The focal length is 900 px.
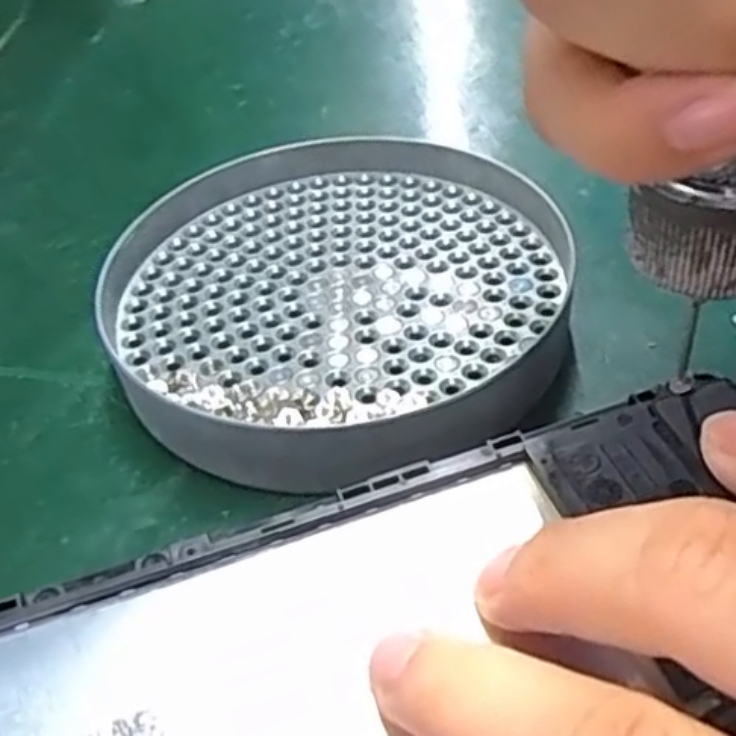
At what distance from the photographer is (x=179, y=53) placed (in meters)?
0.363

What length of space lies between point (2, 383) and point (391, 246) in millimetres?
105

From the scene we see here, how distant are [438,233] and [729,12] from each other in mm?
142

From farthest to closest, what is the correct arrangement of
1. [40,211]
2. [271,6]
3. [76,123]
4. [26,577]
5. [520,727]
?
[271,6] > [76,123] > [40,211] > [26,577] > [520,727]

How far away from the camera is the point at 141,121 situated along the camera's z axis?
0.326m

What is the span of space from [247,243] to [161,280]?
26 mm

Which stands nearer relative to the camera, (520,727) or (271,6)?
(520,727)

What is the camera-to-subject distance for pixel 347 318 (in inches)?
8.57

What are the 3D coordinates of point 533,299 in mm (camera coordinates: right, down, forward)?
(40, -17, 216)

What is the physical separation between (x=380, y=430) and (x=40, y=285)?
0.129 meters

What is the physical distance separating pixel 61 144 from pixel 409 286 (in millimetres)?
160

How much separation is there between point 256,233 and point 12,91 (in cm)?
15.7

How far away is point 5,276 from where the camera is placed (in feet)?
0.861

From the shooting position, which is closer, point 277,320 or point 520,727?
point 520,727

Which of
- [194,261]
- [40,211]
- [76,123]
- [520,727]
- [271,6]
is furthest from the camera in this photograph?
[271,6]

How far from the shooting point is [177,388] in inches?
8.04

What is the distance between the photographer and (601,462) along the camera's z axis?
0.156m

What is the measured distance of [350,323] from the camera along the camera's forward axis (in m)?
0.217

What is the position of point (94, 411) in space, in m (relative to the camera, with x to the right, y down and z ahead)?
(-0.066, 0.010, 0.218)

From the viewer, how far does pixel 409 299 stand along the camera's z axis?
0.727 feet

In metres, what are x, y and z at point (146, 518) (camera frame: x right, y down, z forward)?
(-0.047, 0.032, 0.192)

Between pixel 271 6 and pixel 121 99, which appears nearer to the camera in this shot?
pixel 121 99

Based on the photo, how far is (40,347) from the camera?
0.238 metres
